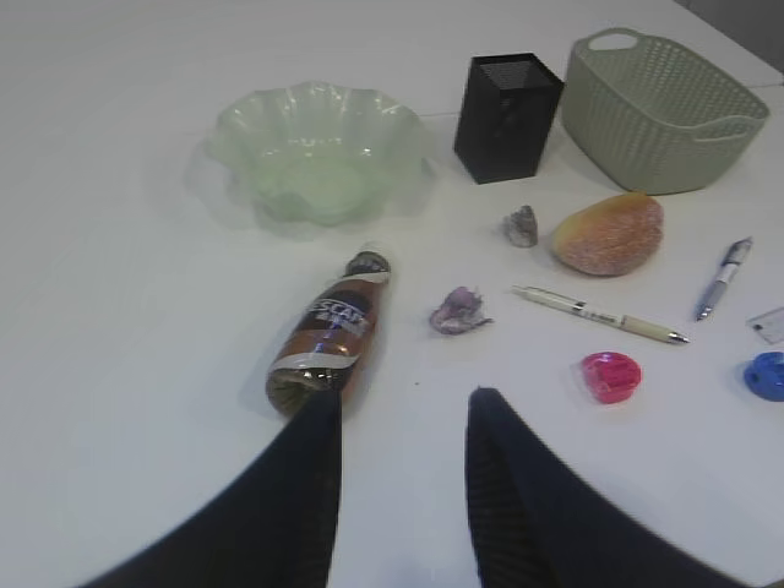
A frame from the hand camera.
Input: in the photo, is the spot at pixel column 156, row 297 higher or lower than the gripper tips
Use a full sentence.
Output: In the photo, the spot at pixel column 156, row 297 appears higher than the gripper tips.
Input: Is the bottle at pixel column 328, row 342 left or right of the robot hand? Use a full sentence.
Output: To center on the bottle at pixel column 328, row 342, the arm must translate left.
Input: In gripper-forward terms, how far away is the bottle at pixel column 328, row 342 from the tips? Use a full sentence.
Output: The gripper's remaining advance to be level with the bottle at pixel column 328, row 342 is 25.9 centimetres.
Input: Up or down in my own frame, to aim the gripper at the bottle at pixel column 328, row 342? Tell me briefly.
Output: It's down in the gripper's frame.
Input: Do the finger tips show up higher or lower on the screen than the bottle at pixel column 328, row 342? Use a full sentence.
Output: The finger tips are lower in the shot.
